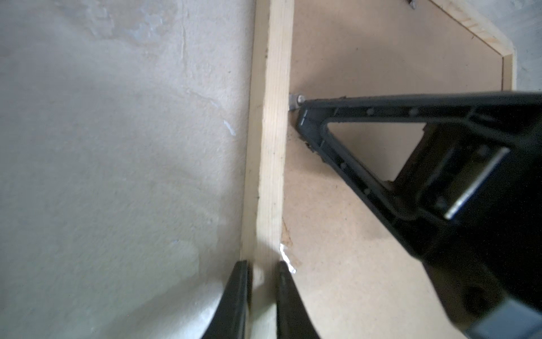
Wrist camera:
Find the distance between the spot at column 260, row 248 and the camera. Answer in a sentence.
The distance between the lens and the spot at column 260, row 248 is 82 millimetres.
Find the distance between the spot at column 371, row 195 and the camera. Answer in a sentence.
The distance between the lens and the spot at column 371, row 195 is 91 millimetres.
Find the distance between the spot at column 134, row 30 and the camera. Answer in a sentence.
The distance between the lens and the spot at column 134, row 30 is 87 millimetres.
